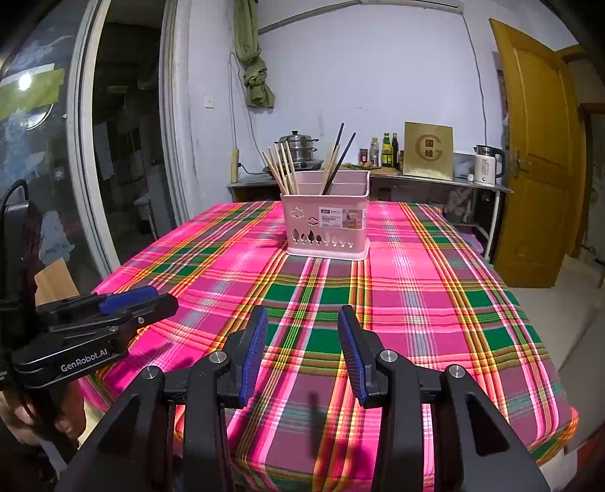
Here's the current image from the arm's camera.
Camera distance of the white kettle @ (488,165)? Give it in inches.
approx. 36.0 inches
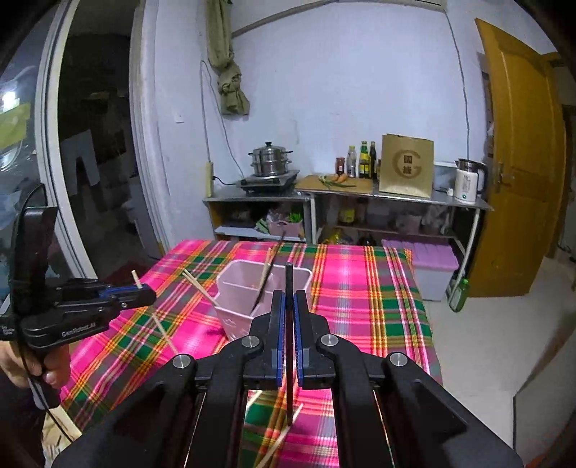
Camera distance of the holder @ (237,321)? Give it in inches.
approx. 12.6 inches
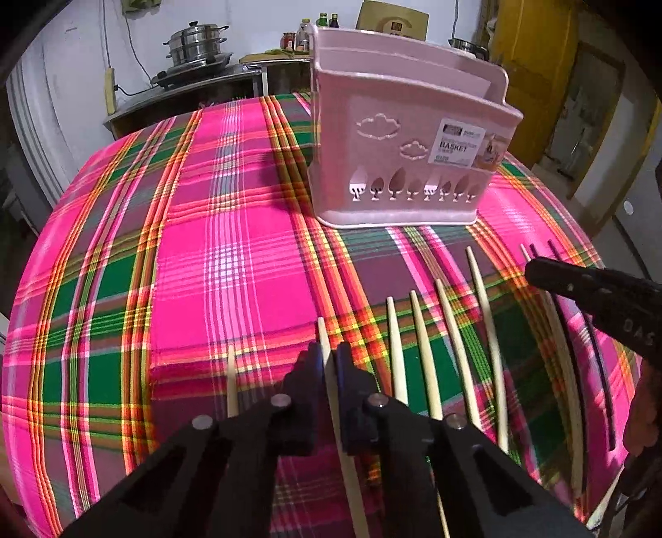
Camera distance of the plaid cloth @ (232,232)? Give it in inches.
approx. 6.8 inches
